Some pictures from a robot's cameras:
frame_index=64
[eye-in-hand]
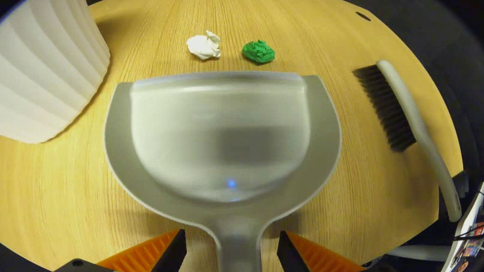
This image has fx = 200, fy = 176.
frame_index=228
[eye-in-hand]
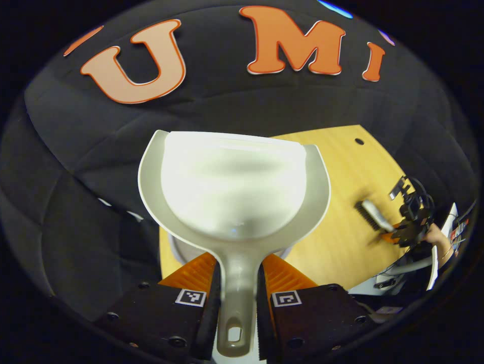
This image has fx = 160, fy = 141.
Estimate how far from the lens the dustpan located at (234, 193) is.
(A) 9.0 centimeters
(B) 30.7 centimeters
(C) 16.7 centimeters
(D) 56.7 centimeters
C

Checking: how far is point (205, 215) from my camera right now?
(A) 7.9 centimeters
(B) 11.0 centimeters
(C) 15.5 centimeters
C

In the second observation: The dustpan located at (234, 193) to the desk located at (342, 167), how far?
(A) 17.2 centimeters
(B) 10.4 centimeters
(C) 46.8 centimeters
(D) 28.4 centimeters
C

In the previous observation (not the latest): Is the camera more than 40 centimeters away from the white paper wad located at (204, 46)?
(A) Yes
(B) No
B

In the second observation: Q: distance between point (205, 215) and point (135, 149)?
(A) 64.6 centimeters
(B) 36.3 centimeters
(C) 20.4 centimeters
B

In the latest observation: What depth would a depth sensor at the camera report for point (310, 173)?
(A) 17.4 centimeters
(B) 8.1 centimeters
A

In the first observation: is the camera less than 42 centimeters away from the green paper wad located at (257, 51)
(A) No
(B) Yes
B

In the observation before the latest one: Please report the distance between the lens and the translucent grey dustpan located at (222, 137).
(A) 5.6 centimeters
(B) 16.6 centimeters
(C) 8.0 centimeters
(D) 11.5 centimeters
B

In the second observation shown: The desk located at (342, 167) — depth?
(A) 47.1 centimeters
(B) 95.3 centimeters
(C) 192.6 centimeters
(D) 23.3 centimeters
A

